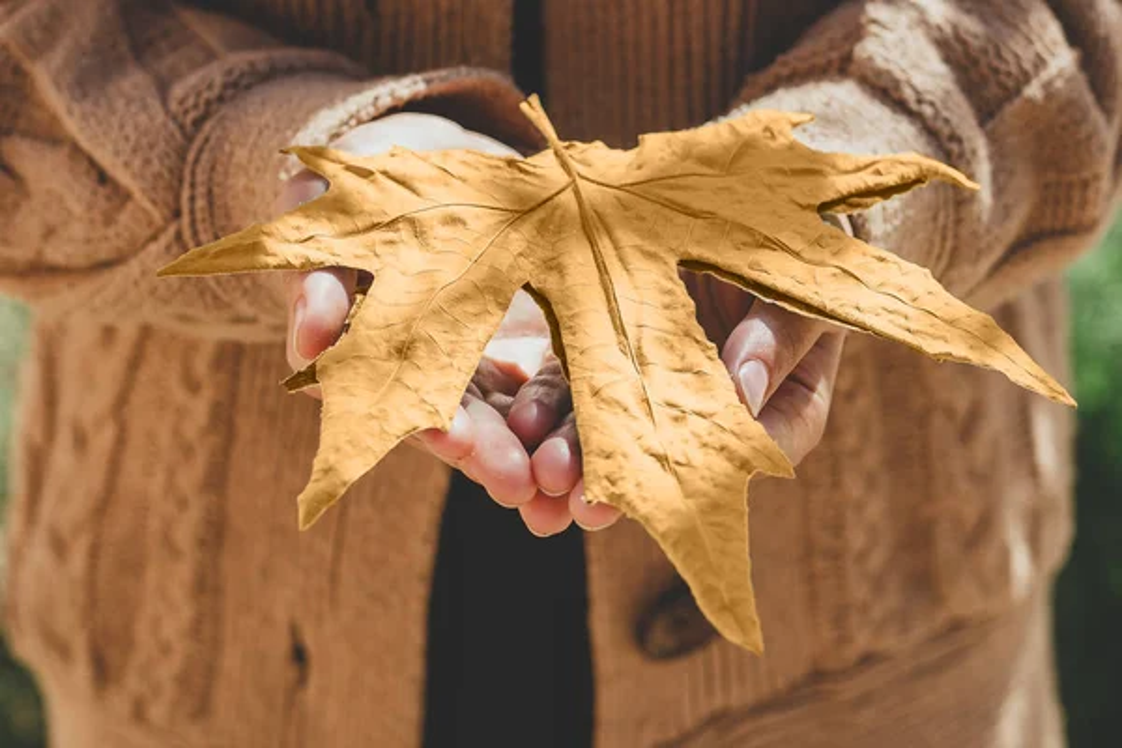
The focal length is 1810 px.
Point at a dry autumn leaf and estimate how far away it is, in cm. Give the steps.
Position in the image: (603, 307)
Edges: (169, 270), (1066, 397)
Size in the image = √((1066 − 169)² + (397 − 270)²) = 906 px
Real size ≈ 27.0 cm
Depth = focal length × real size / size in the image = 1810 × 27.0 / 906 = 53.9 cm
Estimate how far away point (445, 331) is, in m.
0.53
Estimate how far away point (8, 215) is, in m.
0.66
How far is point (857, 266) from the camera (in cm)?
54.7
